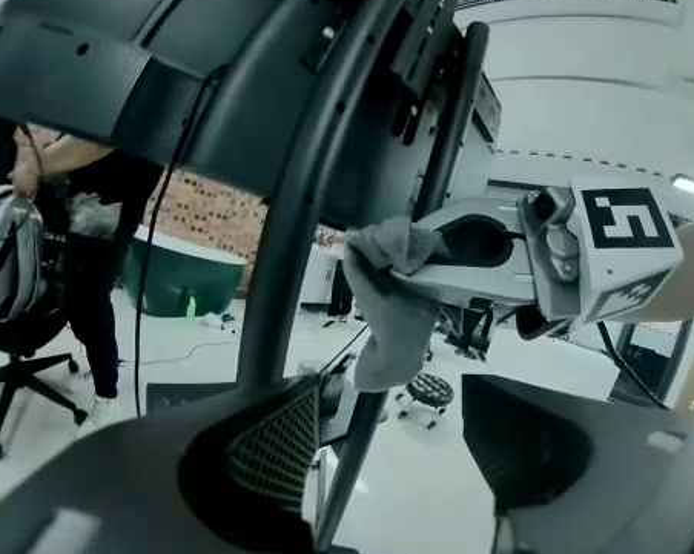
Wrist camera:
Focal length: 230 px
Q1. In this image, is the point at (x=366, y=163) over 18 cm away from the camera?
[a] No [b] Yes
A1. [b] Yes

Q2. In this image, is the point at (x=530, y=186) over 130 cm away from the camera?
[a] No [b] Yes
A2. [b] Yes

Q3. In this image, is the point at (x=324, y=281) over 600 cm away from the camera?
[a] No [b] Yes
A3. [a] No

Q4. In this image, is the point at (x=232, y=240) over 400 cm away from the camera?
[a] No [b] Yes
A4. [a] No

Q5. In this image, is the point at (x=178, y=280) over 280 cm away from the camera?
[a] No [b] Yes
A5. [a] No

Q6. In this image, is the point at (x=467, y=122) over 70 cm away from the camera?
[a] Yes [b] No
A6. [b] No

